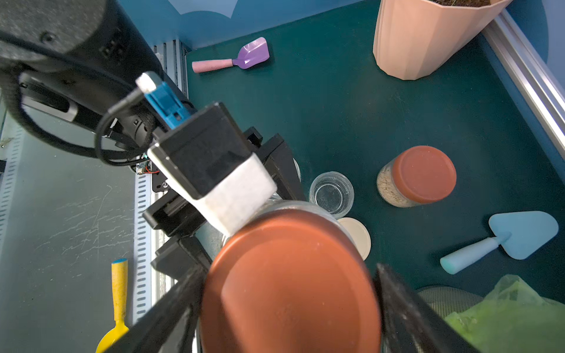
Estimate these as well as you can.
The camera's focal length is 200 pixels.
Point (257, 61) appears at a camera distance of 0.510m.
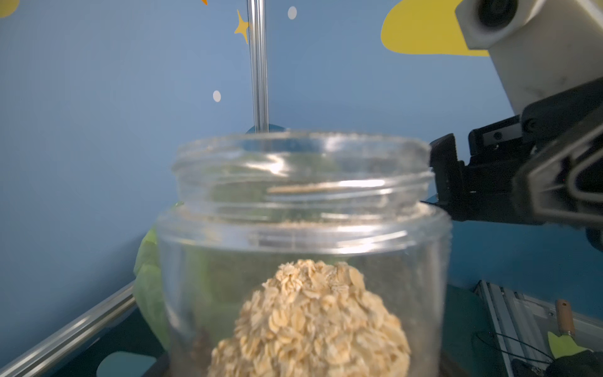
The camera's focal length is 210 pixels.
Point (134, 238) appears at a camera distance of 0.426m.
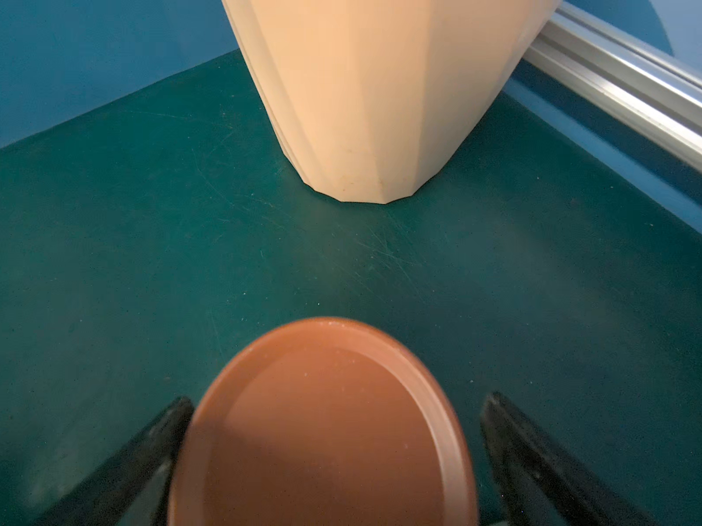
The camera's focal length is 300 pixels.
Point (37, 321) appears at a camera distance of 0.196m.
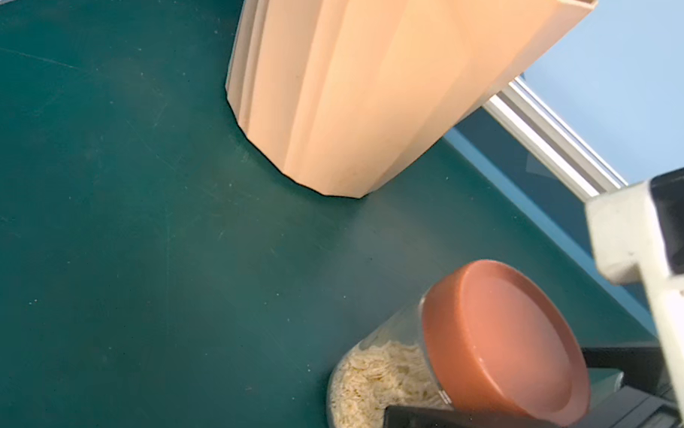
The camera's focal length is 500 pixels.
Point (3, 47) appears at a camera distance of 0.290m.
